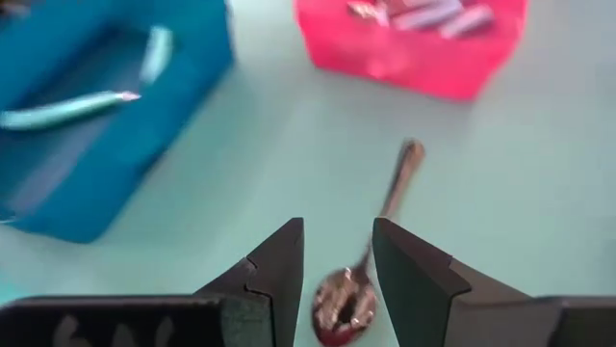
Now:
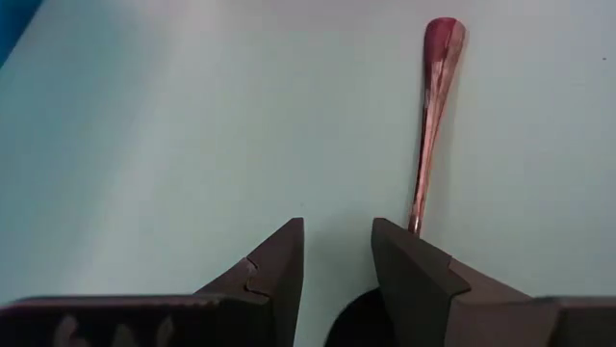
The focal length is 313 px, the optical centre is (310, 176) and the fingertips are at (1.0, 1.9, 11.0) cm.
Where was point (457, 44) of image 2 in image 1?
[418, 158]
